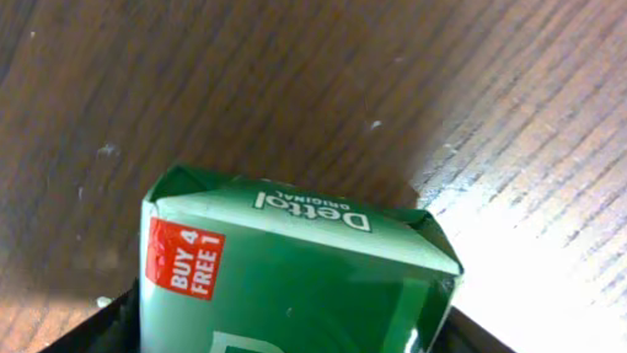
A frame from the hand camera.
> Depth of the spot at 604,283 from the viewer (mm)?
~97 millimeters
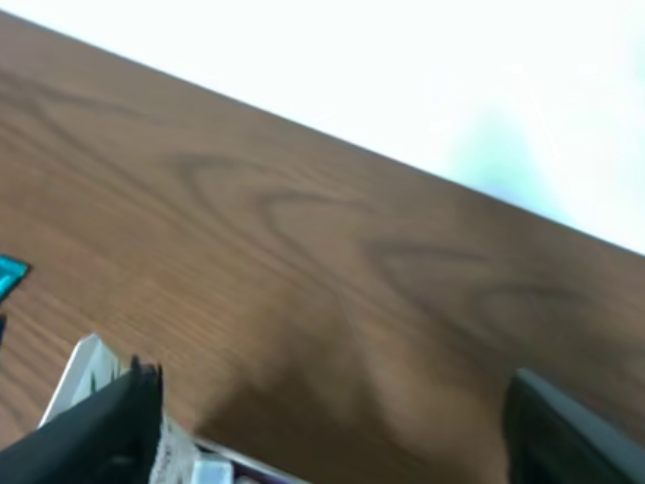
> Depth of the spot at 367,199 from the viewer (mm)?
~428 millimeters
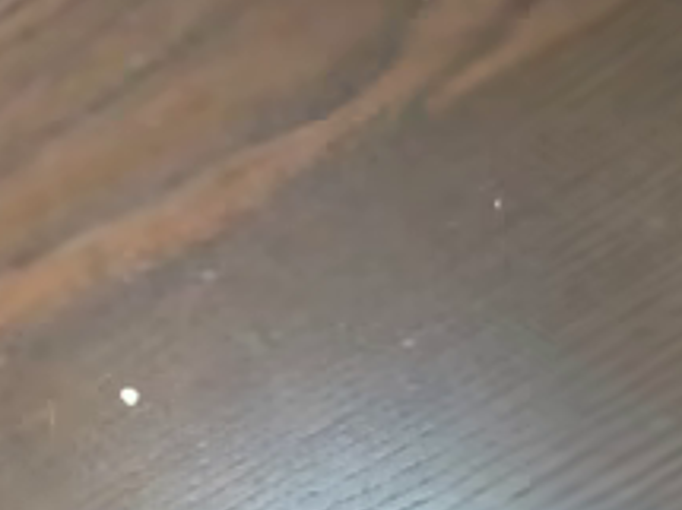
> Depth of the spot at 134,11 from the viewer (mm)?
~284 millimeters
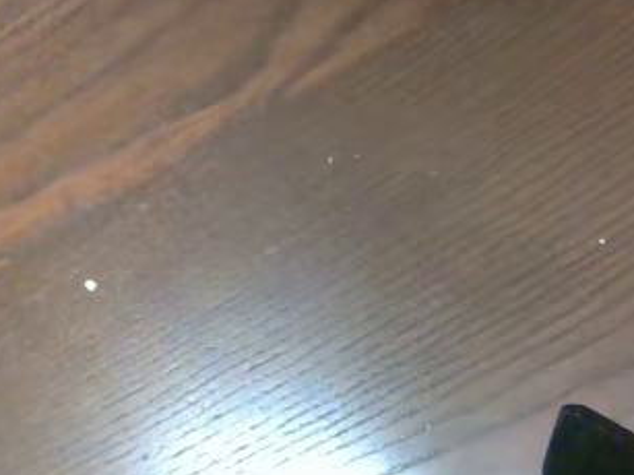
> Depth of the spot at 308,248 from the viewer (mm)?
~284 millimeters
